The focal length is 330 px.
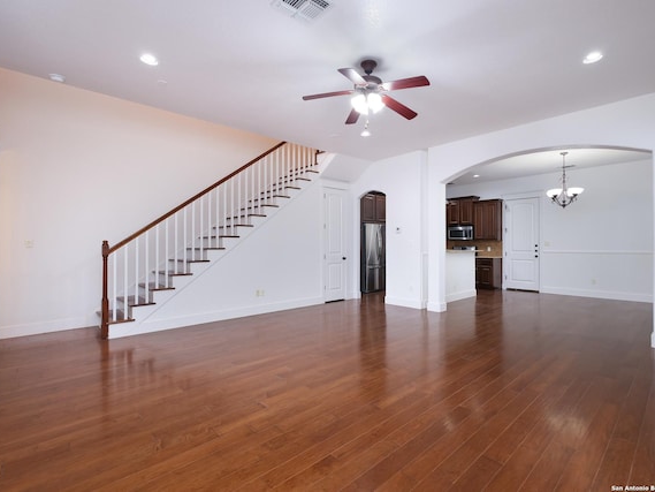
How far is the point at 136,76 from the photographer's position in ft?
11.3

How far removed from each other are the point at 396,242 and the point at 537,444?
190 inches

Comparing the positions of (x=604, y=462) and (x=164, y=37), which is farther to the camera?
(x=164, y=37)

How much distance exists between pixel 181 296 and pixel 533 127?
5.77m

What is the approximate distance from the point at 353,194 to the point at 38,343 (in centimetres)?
587

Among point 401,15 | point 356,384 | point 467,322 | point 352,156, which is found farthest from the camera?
point 352,156

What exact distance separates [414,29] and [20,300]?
5.88 metres

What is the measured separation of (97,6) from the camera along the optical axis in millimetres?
2432

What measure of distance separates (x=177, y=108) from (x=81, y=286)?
121 inches

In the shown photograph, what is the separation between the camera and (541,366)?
126 inches

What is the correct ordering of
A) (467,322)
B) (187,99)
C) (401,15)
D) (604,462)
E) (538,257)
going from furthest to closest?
1. (538,257)
2. (467,322)
3. (187,99)
4. (401,15)
5. (604,462)

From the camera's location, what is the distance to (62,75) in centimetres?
348

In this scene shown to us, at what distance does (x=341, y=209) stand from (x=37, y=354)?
5.42 m

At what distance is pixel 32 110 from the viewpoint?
478 centimetres

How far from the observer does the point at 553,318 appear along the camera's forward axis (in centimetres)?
519

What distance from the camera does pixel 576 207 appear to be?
7503 millimetres

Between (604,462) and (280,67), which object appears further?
(280,67)

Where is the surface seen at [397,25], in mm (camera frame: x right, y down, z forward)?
(558, -1730, 2547)

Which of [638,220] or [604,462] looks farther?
[638,220]

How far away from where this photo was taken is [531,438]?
2.02 m

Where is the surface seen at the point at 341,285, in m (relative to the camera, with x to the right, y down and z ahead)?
(0.33, 0.88, 7.34)

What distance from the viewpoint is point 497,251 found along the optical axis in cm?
893

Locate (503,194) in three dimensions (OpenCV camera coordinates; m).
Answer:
(4.87, -1.43, 8.79)
